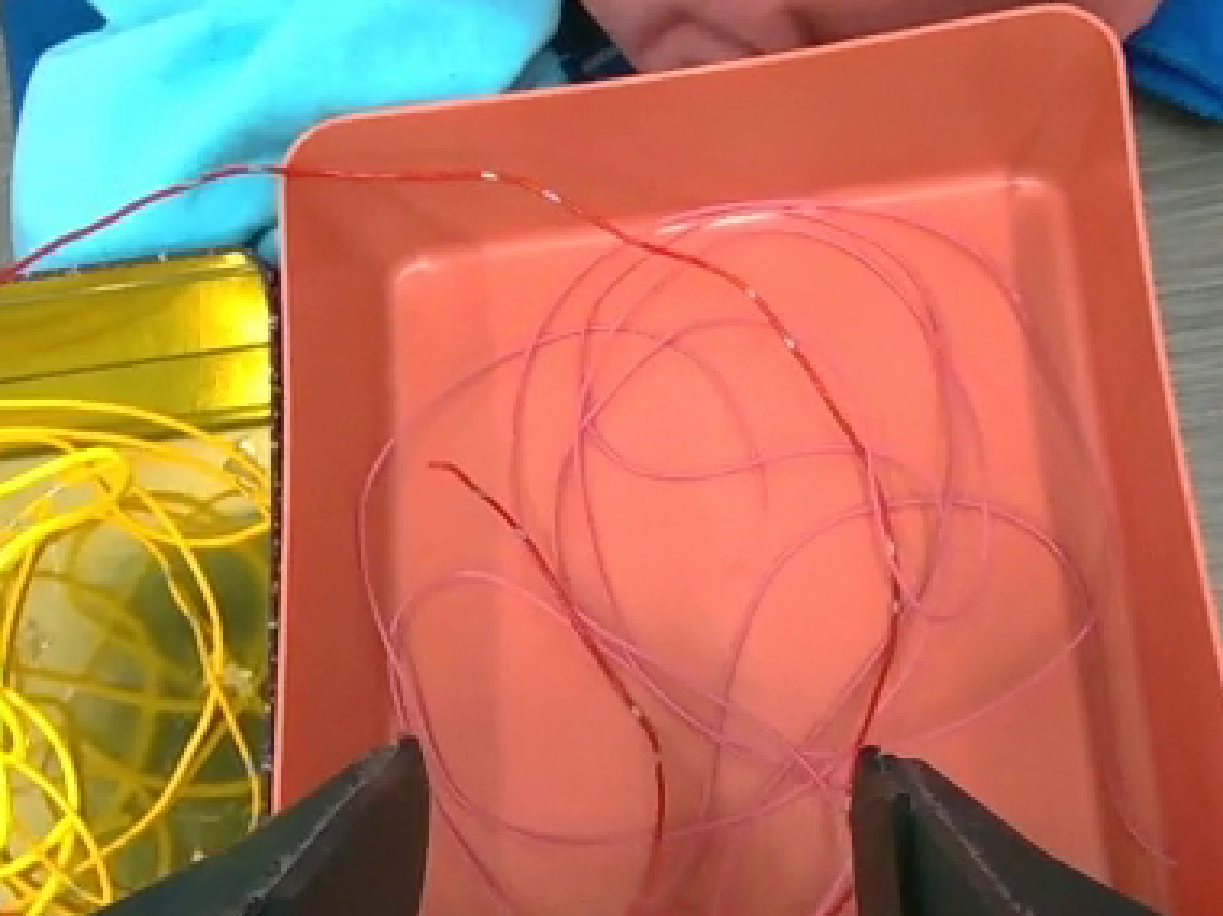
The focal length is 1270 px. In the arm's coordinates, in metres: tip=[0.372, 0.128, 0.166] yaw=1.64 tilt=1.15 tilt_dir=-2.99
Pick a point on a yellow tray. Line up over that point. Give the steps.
Yellow tray: pixel (169, 337)
Where the gripper would land: (774, 885)
Gap right in the picture ≈ -0.146 m
Gap up in the picture ≈ 0.134 m
Picture right, in the arm's axes = (cos(yaw), sin(yaw)) = (cos(1.64), sin(1.64)) = (-0.069, 0.998)
Picture up, in the arm's axes = (-sin(yaw), cos(yaw)) = (-0.998, -0.069)
Move = gap right · picture right + gap up · picture up = -0.146 · (-0.069, 0.998) + 0.134 · (-0.998, -0.069) = (-0.124, -0.155) m
Target = tip + move = (0.372, 0.128) + (-0.124, -0.155) = (0.248, -0.027) m
Distance to move = √((-0.124)² + (-0.155)²) = 0.198 m
Lined up before moving (within 0.02 m)? 0.198 ≥ 0.02, so no
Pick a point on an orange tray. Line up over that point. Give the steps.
Orange tray: pixel (972, 140)
Where the gripper would land: (774, 885)
Gap right in the picture ≈ 0.054 m
Gap up in the picture ≈ 0.172 m
Picture right, in the arm's axes = (cos(yaw), sin(yaw)) = (cos(1.64), sin(1.64)) = (-0.069, 0.998)
Picture up, in the arm's axes = (-sin(yaw), cos(yaw)) = (-0.998, -0.069)
Move = gap right · picture right + gap up · picture up = 0.054 · (-0.069, 0.998) + 0.172 · (-0.998, -0.069) = (-0.175, 0.042) m
Target = tip + move = (0.372, 0.128) + (-0.175, 0.042) = (0.197, 0.170) m
Distance to move = √((-0.175)² + 0.042²) = 0.180 m
Lined up before moving (within 0.02 m)? 0.180 ≥ 0.02, so no
